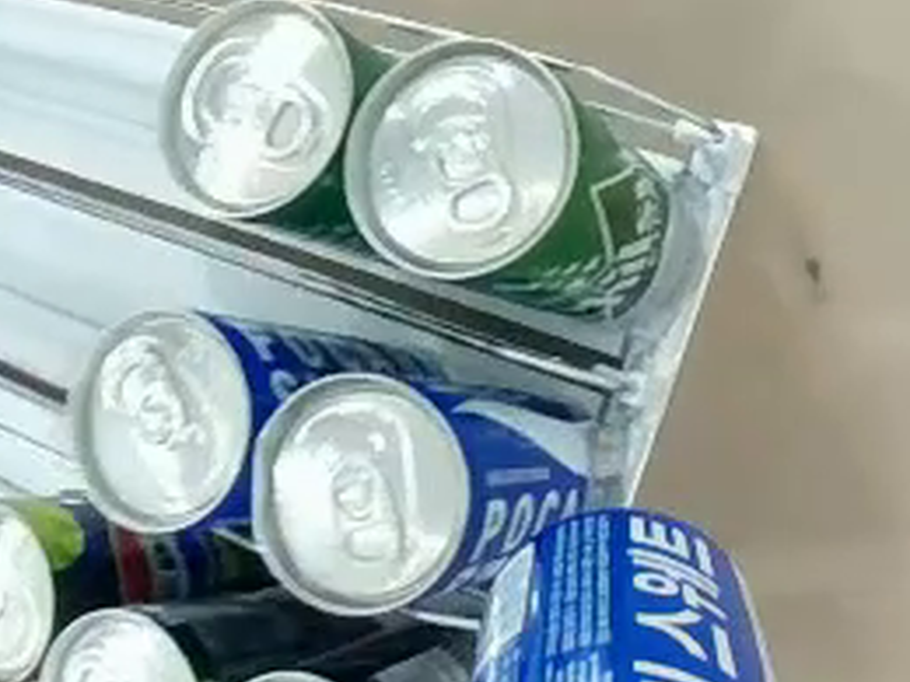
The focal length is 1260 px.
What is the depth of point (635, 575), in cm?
18.4
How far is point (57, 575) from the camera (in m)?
0.309
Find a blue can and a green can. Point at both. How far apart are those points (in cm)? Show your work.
Blue can: pixel (397, 484), depth ≈ 26.4 cm
Green can: pixel (264, 82), depth ≈ 27.0 cm
Offset in the image plane ≈ 9.8 cm
Depth offset = 27.0 - 26.4 = 0.6 cm
Straight-line distance = √(offset in the image plane² + depth offset²) = √(9.8² + 0.6²) = 9.8 cm
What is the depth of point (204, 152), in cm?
27.6
